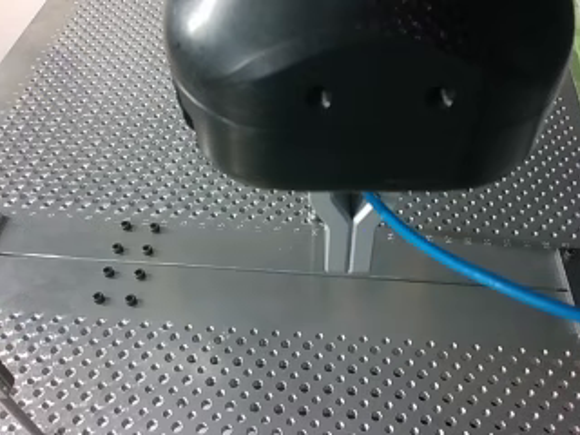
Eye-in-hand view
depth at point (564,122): 69.7 cm
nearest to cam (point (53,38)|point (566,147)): Point (566,147)
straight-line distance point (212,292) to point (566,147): 45.9 cm
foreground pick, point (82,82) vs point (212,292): Point (212,292)
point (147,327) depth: 50.2 cm
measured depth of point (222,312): 51.2 cm
